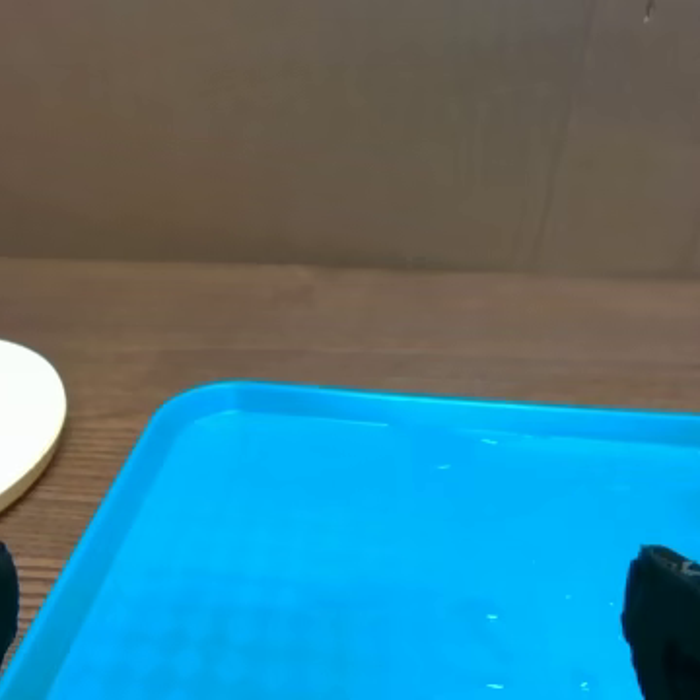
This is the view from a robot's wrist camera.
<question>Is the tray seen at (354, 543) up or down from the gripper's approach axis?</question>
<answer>Down</answer>
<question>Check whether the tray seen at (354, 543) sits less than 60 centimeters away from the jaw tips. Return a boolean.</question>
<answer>True</answer>
